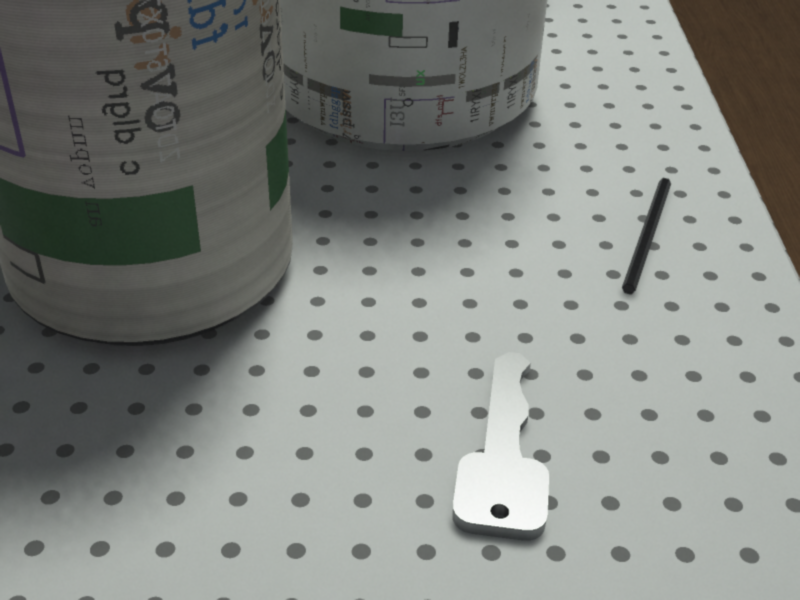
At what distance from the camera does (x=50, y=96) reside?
0.211 meters

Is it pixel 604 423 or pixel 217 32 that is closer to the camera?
pixel 217 32

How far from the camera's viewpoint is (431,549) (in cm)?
21.4

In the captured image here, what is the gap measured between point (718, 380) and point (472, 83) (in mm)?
116

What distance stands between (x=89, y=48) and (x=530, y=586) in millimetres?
134

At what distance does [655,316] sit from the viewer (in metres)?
0.271

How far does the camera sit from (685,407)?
0.809ft

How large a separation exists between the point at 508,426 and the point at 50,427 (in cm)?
10.2

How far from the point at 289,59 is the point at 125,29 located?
121 mm

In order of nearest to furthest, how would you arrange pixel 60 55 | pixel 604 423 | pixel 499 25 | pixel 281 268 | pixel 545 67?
pixel 60 55
pixel 604 423
pixel 281 268
pixel 499 25
pixel 545 67

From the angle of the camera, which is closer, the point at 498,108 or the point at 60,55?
the point at 60,55

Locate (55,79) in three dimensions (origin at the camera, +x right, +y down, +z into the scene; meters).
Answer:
(-0.067, -0.043, 0.209)

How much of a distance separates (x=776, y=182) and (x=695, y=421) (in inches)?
70.21

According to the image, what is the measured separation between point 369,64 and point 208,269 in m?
0.092

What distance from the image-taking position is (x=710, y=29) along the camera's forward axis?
2.382 metres

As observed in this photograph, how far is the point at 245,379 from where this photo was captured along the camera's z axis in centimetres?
25.1

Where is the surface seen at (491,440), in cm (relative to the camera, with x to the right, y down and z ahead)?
(2.0, 3.1, 23.3)

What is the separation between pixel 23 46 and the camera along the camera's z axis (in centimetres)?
20.5

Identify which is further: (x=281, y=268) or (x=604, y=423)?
(x=281, y=268)

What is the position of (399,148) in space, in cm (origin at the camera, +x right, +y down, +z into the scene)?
(0.0, -4.6, 32.7)

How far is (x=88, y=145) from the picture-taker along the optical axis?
21.8cm

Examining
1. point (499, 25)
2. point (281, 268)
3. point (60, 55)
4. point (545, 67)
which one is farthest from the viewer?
point (545, 67)

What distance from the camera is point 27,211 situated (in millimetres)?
233
